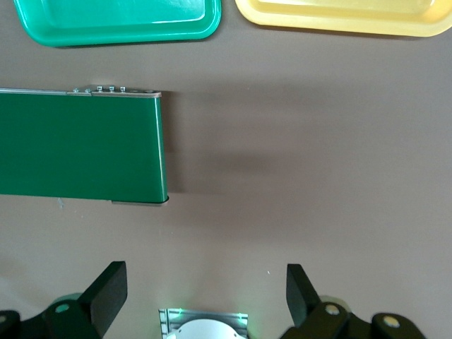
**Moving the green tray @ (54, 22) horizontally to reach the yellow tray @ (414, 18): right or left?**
right

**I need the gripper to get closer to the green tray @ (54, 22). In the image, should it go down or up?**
up

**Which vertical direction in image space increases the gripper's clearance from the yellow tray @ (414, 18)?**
down

